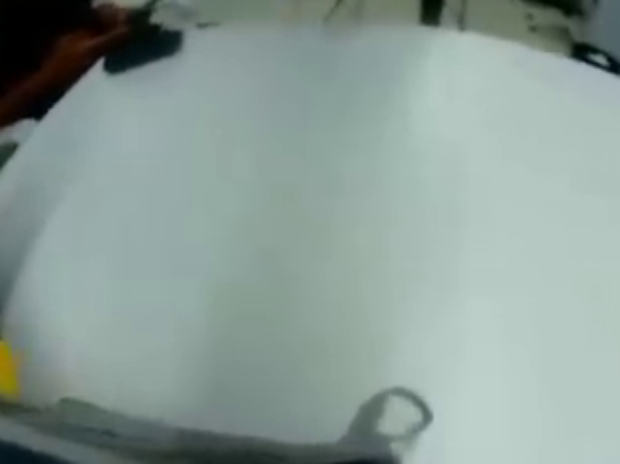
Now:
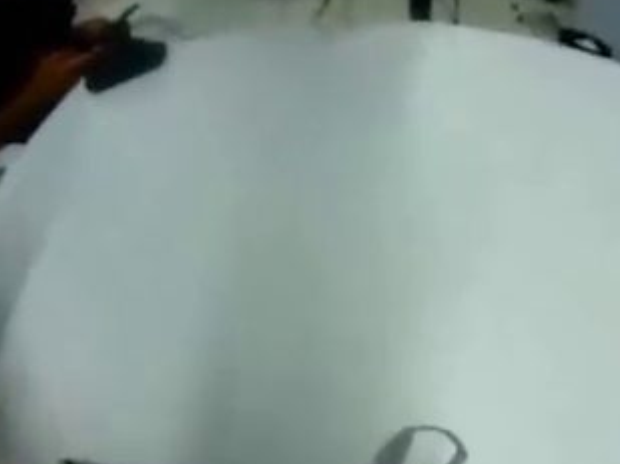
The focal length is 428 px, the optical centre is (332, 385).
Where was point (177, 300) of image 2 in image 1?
[179, 264]
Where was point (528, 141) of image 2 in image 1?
[520, 142]
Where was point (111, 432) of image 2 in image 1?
[107, 381]
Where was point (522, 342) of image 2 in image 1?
[497, 320]
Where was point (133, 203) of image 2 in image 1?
[144, 176]
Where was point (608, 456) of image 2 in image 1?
[575, 432]
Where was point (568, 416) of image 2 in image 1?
[537, 391]
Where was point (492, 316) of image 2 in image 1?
[470, 295]
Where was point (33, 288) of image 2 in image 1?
[43, 249]
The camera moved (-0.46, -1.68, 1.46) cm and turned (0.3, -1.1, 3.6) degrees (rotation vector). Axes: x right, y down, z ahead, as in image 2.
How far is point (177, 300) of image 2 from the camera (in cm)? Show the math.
Same point in image 1: (179, 264)
Lens distortion: too large to triangulate
Estimated depth ≈ 20.8 cm
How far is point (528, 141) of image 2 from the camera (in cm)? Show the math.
Same point in image 1: (520, 142)
Lens distortion: too large to triangulate
Estimated depth ≈ 23.8 cm
